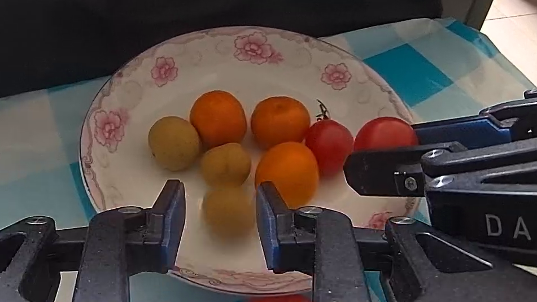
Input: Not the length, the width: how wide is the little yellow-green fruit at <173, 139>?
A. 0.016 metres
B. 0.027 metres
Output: B
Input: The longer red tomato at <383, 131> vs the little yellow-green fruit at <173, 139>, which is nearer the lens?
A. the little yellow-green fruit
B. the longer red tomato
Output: B
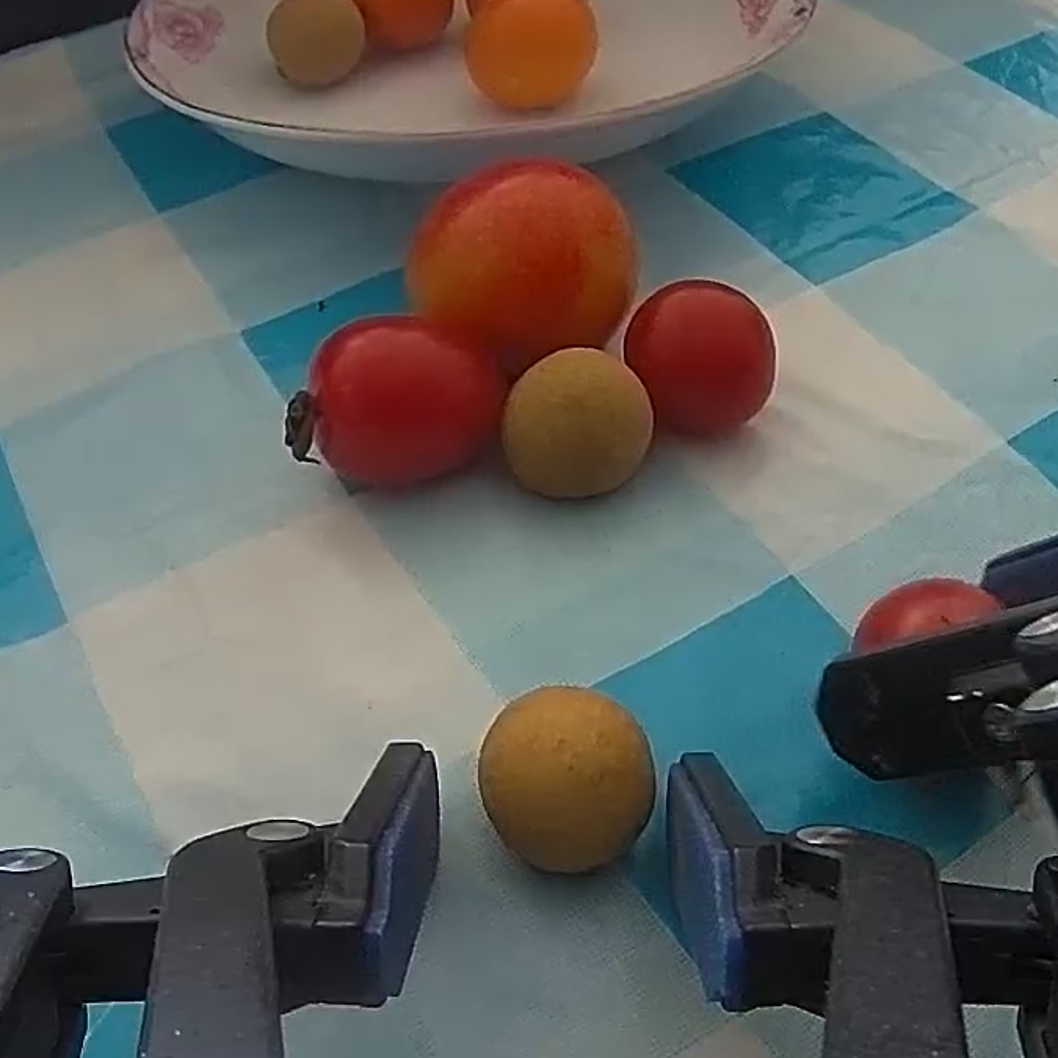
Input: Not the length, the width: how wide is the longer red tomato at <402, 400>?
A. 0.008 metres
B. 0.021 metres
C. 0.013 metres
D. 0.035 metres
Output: D
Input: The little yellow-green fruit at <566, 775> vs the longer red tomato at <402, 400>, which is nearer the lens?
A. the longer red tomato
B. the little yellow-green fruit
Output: B
